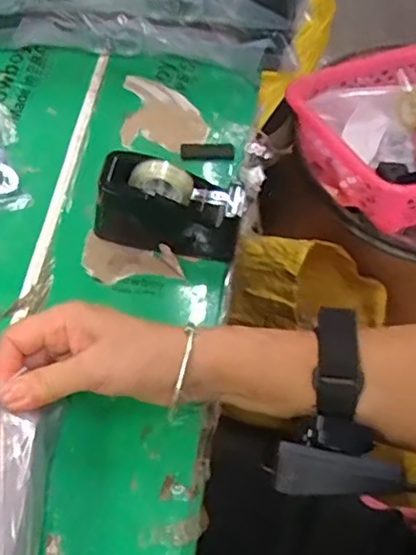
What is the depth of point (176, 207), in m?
0.453
